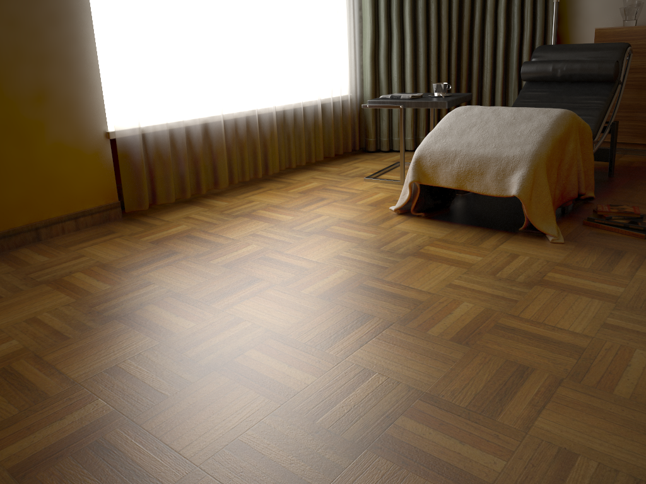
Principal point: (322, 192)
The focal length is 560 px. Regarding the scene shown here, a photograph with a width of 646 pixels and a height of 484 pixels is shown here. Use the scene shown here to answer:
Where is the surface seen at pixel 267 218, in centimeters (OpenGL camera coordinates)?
(-29, -14, -291)

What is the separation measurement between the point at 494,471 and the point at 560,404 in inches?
12.0

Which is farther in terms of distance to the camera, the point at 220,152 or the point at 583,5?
the point at 583,5

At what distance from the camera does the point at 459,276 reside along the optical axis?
2097 millimetres

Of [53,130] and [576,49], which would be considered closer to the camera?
[53,130]

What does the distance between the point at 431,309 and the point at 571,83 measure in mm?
2333

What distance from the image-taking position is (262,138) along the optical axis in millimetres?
3689

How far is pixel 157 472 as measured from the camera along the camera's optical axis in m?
1.18

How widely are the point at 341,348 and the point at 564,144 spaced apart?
160 centimetres

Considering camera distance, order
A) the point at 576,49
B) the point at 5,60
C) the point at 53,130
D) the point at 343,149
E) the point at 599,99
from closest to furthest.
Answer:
the point at 5,60
the point at 53,130
the point at 599,99
the point at 576,49
the point at 343,149

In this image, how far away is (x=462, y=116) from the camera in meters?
2.87

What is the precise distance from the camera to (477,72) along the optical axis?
14.7 ft

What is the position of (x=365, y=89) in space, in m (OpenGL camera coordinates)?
(0.34, 0.81, -4.42)

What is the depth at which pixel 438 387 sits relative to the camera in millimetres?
1433

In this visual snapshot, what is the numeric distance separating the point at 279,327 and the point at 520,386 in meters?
0.74

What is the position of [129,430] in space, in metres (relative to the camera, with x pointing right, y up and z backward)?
(-0.46, -0.57, -1.32)

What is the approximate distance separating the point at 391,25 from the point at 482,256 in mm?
2523

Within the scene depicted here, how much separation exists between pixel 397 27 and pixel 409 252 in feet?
7.96

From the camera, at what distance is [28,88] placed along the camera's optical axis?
8.48ft

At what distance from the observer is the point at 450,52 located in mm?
4402

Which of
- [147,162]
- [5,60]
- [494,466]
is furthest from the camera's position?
[147,162]

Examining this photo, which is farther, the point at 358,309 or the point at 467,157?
the point at 467,157

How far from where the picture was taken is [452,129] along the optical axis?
9.10ft
